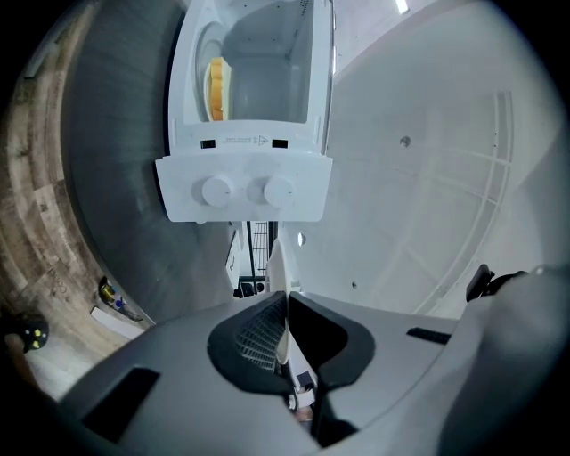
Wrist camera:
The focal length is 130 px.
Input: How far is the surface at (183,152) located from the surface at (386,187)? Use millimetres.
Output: Around 3425 millimeters.
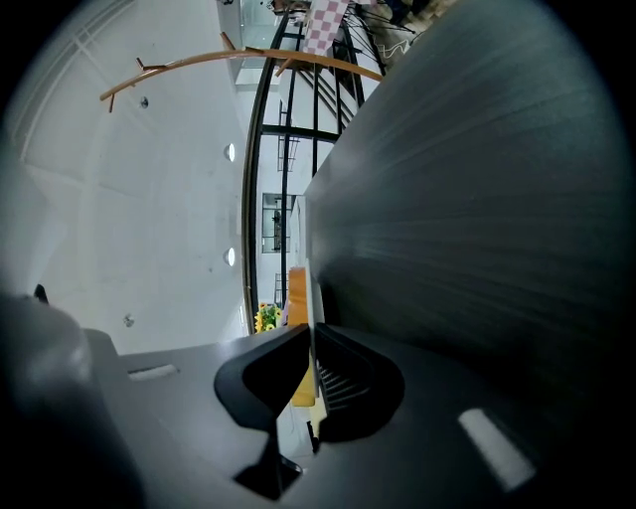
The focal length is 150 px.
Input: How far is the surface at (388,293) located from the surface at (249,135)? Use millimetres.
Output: Around 1041 millimeters.
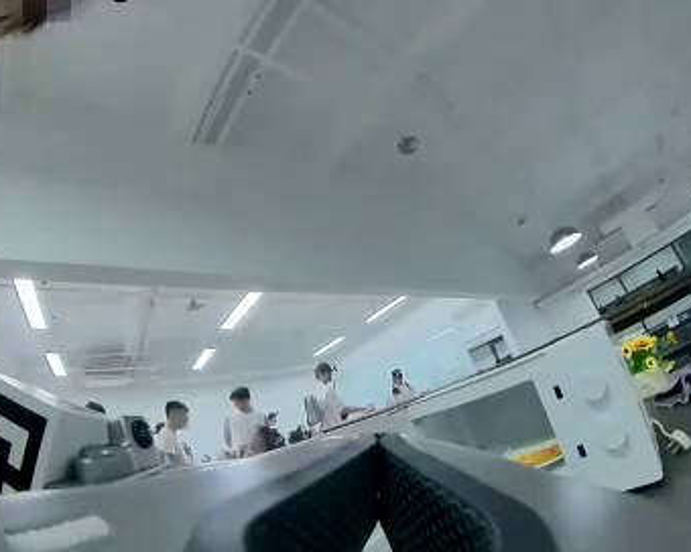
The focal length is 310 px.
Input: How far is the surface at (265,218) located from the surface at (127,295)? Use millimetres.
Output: Around 2924 millimeters.
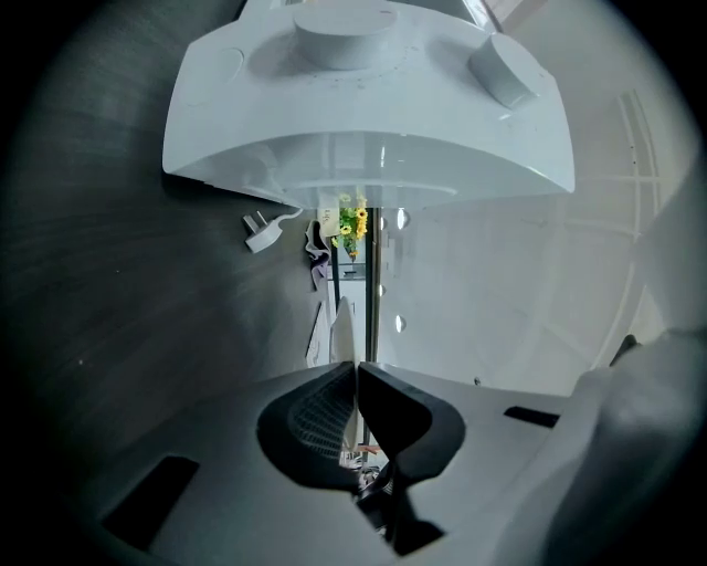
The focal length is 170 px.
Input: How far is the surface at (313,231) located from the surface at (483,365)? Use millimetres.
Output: Around 3979 millimeters.
